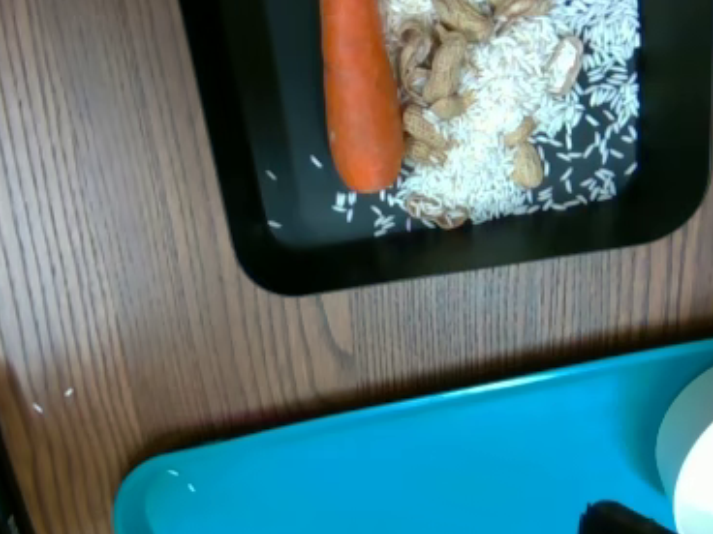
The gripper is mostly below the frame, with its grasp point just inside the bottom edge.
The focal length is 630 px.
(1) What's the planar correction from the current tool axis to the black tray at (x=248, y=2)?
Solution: left by 1.3 cm and up by 7.0 cm
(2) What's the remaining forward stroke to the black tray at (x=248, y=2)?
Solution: roughly 22.4 cm
